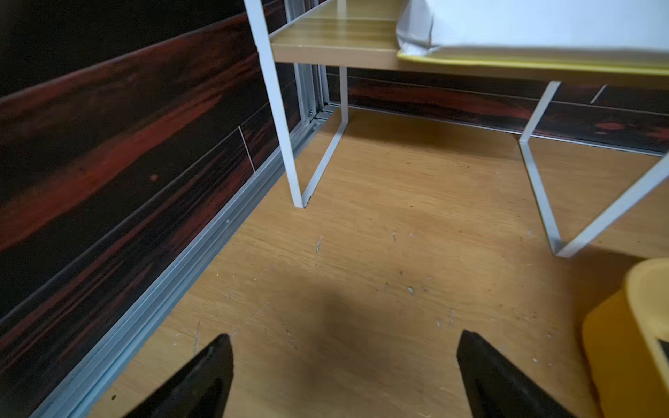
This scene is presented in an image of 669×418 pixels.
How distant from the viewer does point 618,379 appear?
14.6cm

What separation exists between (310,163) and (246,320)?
0.225 metres

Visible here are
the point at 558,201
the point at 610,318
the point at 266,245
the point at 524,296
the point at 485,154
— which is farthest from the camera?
the point at 485,154

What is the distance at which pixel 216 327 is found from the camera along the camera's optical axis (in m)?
0.211

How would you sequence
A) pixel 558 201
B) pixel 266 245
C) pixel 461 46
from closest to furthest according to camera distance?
1. pixel 461 46
2. pixel 266 245
3. pixel 558 201

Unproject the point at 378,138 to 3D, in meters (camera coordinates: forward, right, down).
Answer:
(0.397, 0.061, -0.115)

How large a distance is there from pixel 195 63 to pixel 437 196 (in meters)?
0.326

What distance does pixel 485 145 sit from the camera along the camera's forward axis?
37.6 cm

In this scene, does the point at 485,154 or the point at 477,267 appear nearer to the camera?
the point at 477,267

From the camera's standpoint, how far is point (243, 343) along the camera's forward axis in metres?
0.201

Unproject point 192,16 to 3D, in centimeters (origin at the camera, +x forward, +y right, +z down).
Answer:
(25.5, -16.4, -19.9)

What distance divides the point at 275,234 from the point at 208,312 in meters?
0.097

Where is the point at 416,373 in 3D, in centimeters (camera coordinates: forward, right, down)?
(18.2, 5.7, 11.8)

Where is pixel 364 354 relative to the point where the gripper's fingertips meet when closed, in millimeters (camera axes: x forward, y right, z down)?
(97, 18, 60)

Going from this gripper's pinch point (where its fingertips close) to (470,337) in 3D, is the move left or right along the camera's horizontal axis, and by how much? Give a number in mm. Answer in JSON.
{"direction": "right", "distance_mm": 49}

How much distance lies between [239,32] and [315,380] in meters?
0.391

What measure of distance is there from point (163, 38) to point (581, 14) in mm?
323

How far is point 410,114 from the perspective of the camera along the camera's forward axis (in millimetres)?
461

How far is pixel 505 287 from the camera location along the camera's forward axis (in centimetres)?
22.2

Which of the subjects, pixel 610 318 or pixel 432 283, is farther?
pixel 432 283

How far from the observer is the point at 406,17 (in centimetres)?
13.1

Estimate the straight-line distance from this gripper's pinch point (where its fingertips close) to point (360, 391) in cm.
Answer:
11.3

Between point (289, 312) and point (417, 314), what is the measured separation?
0.116 meters

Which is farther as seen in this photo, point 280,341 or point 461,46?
point 280,341

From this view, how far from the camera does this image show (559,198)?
0.293m

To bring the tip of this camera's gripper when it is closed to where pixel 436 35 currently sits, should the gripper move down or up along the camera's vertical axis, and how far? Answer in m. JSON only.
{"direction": "up", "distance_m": 0.137}

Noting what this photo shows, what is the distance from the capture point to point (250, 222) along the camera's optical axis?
0.291m
